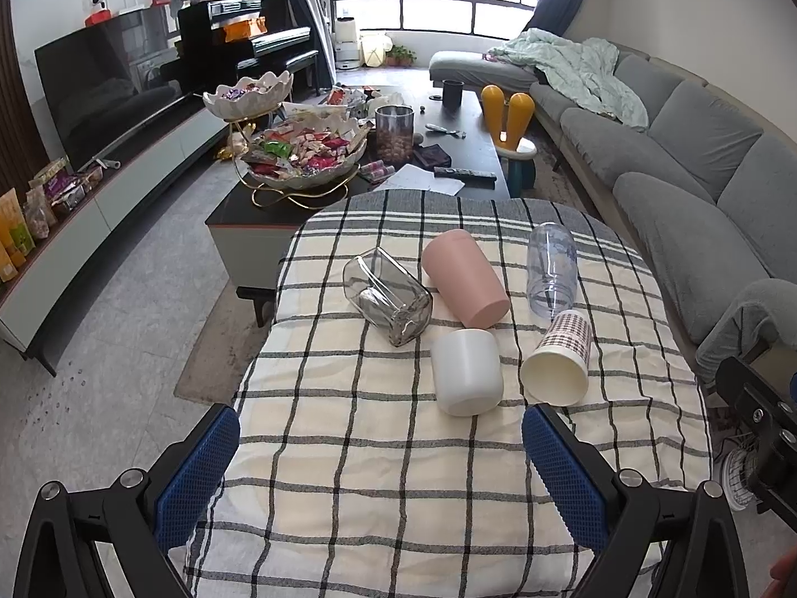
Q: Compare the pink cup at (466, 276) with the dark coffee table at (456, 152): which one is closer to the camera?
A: Closer: the pink cup
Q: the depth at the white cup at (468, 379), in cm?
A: The white cup at (468, 379) sits about 29.4 cm away.
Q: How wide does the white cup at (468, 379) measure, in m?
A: The white cup at (468, 379): about 0.064 m.
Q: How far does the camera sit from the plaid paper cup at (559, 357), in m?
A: 0.290 m, roughly.
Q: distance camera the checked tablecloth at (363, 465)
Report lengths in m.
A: I'd estimate 0.294 m.
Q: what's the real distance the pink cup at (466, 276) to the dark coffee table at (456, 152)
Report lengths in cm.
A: It's about 67.6 cm.
